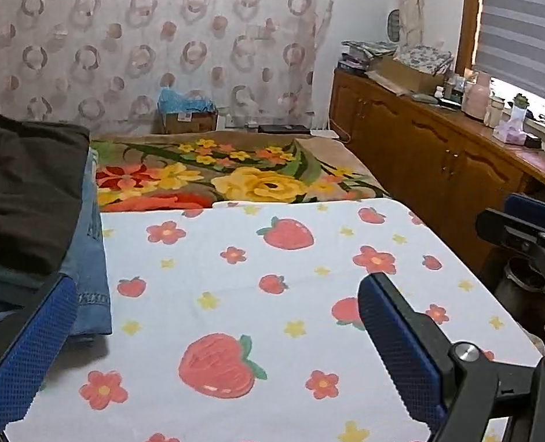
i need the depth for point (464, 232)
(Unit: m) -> 1.484 meters
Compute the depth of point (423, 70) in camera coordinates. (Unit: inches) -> 68.3 inches
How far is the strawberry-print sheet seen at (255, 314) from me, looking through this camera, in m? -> 0.378 meters
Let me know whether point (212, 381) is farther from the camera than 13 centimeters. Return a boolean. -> true
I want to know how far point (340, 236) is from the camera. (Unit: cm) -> 52.2 centimeters
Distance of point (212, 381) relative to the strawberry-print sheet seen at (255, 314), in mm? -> 97 millimeters
